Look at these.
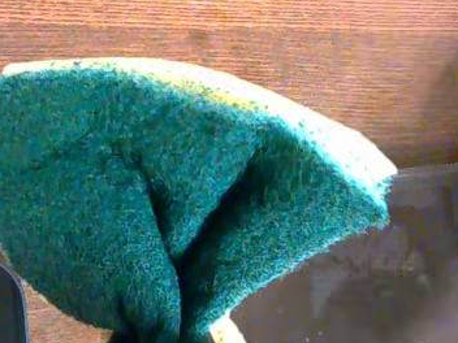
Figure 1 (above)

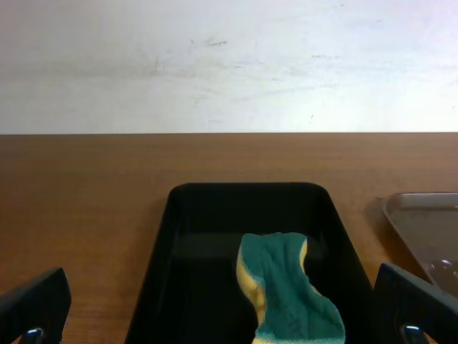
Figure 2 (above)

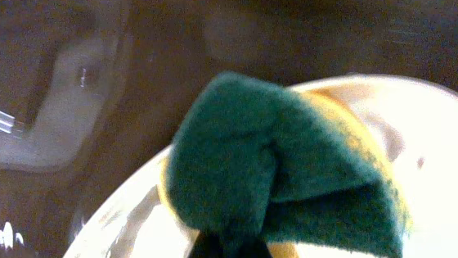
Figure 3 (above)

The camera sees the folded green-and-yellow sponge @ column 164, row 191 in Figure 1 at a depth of 7.5 cm.
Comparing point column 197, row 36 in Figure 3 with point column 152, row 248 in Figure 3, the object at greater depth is point column 152, row 248 in Figure 3.
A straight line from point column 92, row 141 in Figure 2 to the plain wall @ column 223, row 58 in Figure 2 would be 30.6 cm long.
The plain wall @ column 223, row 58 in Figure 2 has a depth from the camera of 56.5 cm.
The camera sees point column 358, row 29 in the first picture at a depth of 30.2 cm.
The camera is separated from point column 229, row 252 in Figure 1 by 7.6 cm.
